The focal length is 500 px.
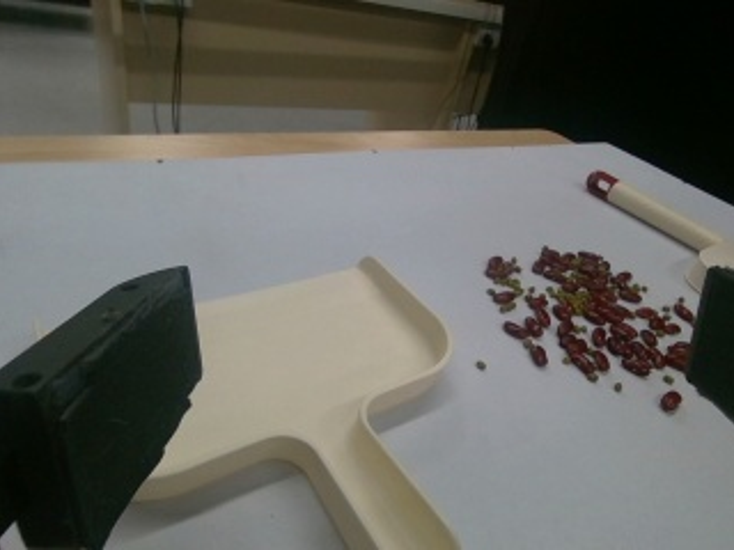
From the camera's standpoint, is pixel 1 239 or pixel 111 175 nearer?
pixel 1 239

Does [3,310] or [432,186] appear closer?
[3,310]

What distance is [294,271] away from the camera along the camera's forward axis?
0.306 m

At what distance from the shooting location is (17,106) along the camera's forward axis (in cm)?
210.4

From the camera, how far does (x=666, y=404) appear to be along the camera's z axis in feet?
0.856

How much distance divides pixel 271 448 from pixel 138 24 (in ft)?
4.718

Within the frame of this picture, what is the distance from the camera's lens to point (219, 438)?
0.198 m

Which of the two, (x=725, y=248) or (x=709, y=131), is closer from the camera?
(x=725, y=248)

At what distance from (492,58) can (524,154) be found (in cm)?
138.0

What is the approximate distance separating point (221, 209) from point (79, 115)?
2196mm

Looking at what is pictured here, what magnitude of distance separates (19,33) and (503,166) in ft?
11.463

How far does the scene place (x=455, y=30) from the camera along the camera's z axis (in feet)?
5.558

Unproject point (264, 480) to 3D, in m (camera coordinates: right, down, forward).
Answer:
(-0.039, 0.079, 0.192)

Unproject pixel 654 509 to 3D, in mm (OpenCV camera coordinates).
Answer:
(125, 102, 209)

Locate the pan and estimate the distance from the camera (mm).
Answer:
[306,367], 239 mm

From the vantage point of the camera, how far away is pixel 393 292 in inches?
11.16

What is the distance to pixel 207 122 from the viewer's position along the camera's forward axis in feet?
5.036

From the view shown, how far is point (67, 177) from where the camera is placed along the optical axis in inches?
13.65
